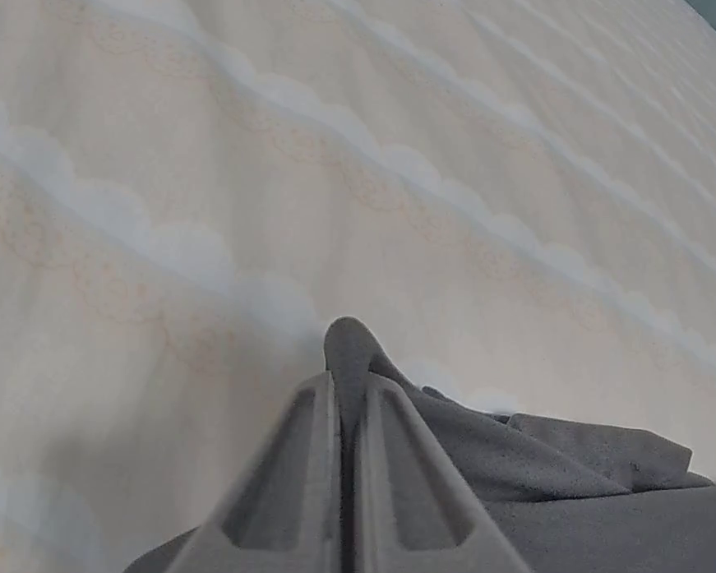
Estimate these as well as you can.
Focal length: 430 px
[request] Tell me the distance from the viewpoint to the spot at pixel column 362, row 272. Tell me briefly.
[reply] About 14.1 cm from the camera.
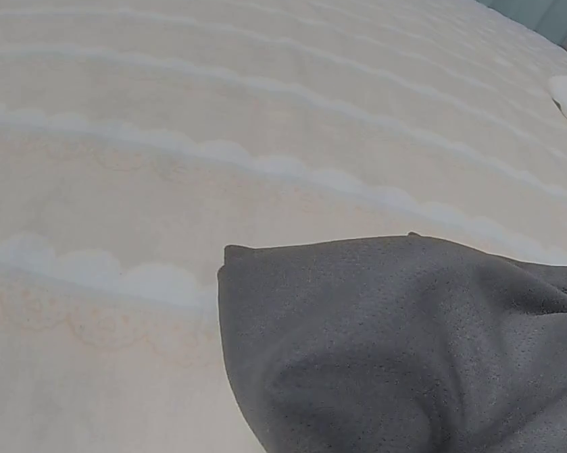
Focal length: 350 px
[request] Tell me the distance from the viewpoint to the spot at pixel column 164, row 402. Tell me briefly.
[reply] About 9.6 cm from the camera.
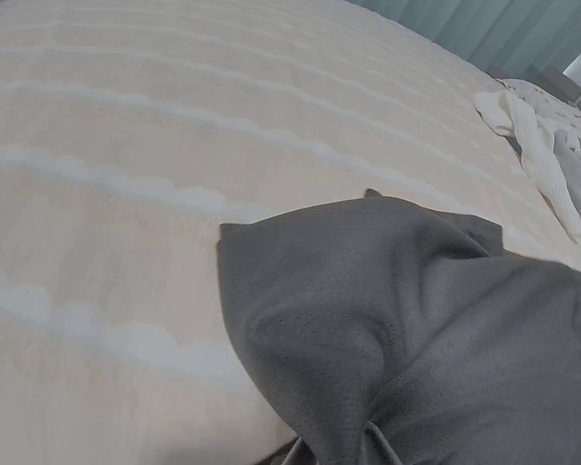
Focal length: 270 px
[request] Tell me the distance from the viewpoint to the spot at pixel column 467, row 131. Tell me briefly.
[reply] About 32.9 cm from the camera.
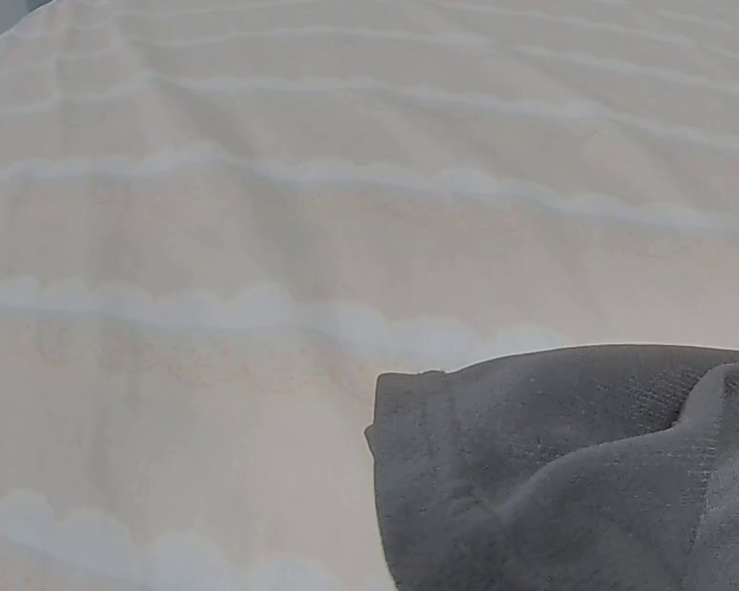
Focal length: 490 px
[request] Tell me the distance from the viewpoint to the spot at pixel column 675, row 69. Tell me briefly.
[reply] About 27.0 cm from the camera.
